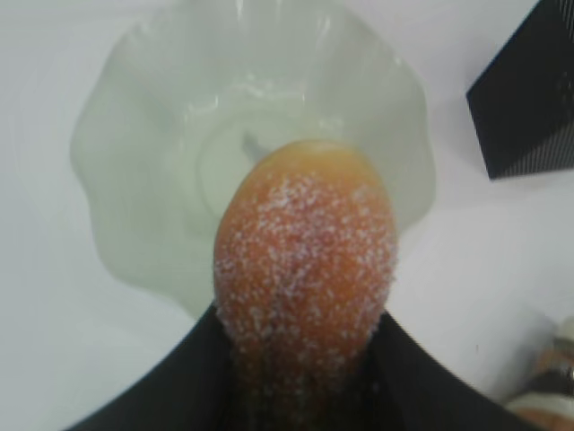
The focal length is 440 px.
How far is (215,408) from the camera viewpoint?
0.074m

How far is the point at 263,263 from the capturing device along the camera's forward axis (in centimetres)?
9.1

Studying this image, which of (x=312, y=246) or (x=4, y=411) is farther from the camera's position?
(x=4, y=411)

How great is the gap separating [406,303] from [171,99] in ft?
0.691

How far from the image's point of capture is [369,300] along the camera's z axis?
0.094m

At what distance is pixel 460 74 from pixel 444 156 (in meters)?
0.073

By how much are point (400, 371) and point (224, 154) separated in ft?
0.843

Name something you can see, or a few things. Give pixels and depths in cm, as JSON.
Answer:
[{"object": "bread", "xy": [305, 287], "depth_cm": 8.9}]

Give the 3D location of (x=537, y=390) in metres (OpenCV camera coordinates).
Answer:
(0.140, 0.106, 0.250)

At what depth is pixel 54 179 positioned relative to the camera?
30.9cm

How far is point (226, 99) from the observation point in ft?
1.060

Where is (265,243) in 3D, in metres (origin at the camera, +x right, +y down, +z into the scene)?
(-0.005, 0.009, 0.091)

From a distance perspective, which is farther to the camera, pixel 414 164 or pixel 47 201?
pixel 47 201

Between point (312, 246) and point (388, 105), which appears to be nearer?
point (312, 246)

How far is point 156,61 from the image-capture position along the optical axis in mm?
286

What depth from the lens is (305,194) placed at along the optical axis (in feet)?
0.311

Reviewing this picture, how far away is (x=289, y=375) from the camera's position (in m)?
0.090

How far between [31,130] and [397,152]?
0.842 ft
